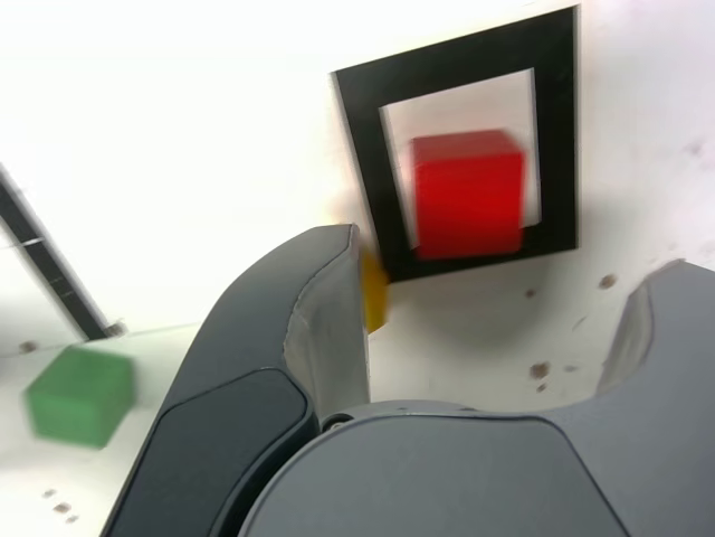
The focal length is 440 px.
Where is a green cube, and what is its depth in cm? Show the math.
Pixel: (80, 397)
Endpoints: (30, 385), (131, 405)
Span in pixels = sqrt((131 - 30)**2 + (405 - 385)**2) = 103 px
Physical span ~ 5.7 cm
Distance from the camera = focal length * physical span / span in pixels = 440 * 5.7 / 103 = 24.3 cm
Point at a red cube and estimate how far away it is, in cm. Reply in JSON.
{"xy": [467, 172], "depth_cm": 15.9}
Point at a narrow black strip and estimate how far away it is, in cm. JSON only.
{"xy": [40, 252], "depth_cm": 23.6}
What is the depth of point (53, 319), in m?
0.26
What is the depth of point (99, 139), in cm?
20.2
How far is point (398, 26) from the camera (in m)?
0.17
